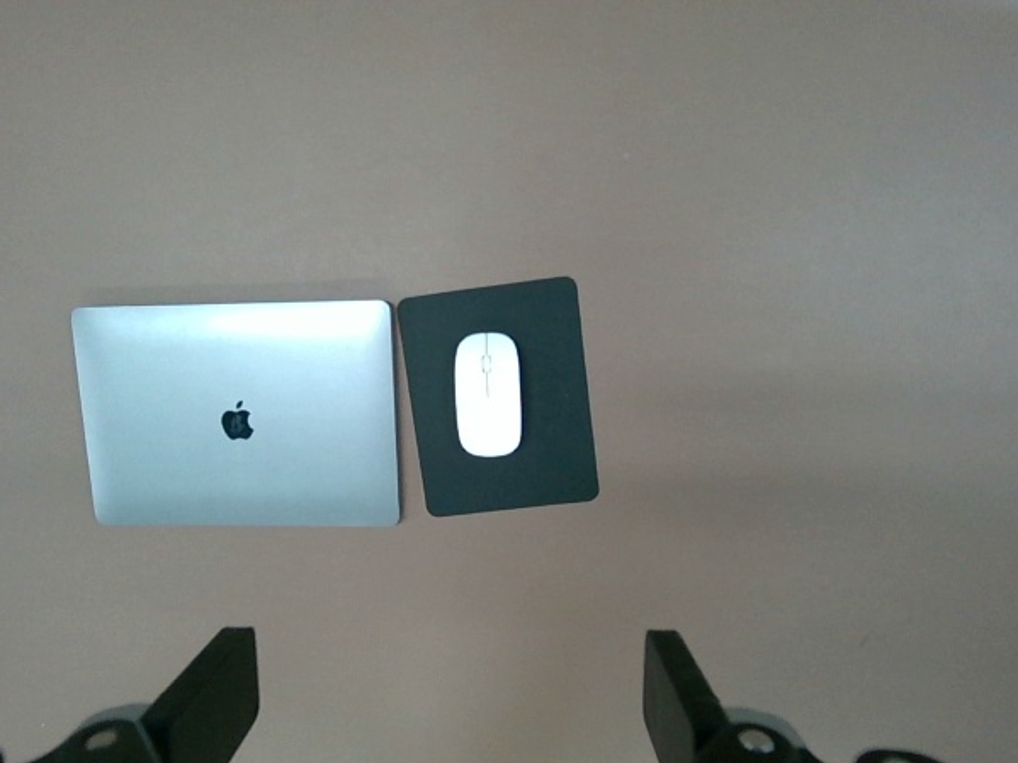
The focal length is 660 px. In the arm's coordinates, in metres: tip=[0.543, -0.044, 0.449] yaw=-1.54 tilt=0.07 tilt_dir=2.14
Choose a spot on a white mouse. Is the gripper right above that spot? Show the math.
White mouse: at (488, 361)
Going straight down, the gripper lands at: (507, 425)
Error right in the image ≈ -0.015 m
Error up in the image ≈ 0.058 m
Image right, in the arm's axes = (cos(yaw), sin(yaw)) = (cos(-1.54), sin(-1.54)) = (0.031, -1.000)
Image up, in the arm's axes = (-sin(yaw), cos(yaw)) = (1.000, 0.031)
Move = error right * image right + error up * image up = -0.015 * (0.031, -1.000) + 0.058 * (1.000, 0.031) = (0.058, 0.017) m
Goal = tip + move = (0.543, -0.044) + (0.058, 0.017) = (0.601, -0.027) m
Length of the move = sqrt(0.058^2 + 0.017^2) = 0.060 m
Lined up (within 0.02 m)? 0.060 >= 0.02, so no
